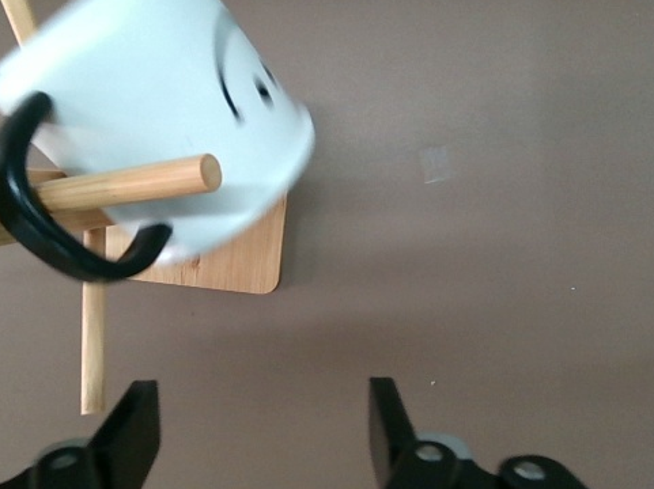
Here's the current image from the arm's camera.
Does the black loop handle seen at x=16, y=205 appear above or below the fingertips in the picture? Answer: above
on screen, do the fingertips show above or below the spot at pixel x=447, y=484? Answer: above
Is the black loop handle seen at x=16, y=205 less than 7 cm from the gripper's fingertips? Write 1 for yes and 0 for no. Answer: 0
